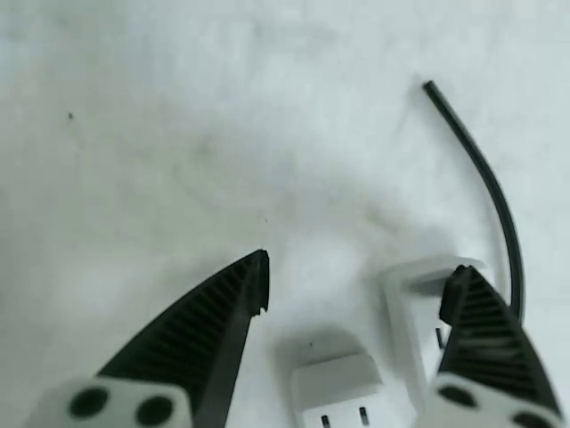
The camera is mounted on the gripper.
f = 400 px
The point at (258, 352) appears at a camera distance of 5.7 inches.
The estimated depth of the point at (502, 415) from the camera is 2.7 inches.
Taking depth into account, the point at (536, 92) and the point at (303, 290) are 4.0 inches apart.
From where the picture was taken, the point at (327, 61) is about 5.2 inches away.
